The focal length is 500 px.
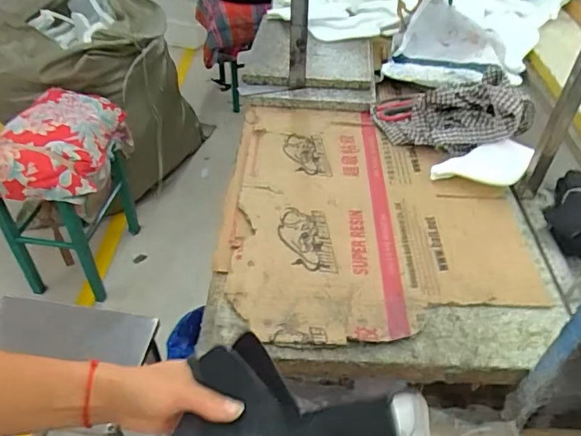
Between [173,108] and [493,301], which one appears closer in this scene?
[493,301]

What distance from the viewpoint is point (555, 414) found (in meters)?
0.67

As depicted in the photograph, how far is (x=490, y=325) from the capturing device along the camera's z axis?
696mm

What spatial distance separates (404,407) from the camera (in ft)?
1.34

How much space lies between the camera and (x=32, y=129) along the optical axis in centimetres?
135.7

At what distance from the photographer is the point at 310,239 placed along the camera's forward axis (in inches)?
31.64

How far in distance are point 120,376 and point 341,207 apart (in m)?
0.53

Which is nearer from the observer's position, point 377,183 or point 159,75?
point 377,183

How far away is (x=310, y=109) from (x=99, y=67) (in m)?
0.78

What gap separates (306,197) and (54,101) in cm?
94.1

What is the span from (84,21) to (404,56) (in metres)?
1.14

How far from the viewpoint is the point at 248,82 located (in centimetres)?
113.2

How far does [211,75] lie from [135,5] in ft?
2.81

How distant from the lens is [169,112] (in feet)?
5.76

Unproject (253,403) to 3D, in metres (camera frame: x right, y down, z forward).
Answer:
(-0.031, 0.153, 0.412)

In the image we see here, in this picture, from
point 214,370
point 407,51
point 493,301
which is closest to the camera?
point 214,370

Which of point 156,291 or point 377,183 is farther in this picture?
point 156,291

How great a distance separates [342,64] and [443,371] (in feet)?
2.50

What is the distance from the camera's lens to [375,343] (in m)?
0.66

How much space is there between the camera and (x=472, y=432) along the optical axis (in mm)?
650

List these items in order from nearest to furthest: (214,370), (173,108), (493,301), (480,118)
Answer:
(214,370) → (493,301) → (480,118) → (173,108)

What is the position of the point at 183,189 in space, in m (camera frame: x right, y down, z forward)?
(-0.403, -0.108, 1.882)

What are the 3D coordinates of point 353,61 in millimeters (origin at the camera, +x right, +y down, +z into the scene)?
(147, -367, 1170)
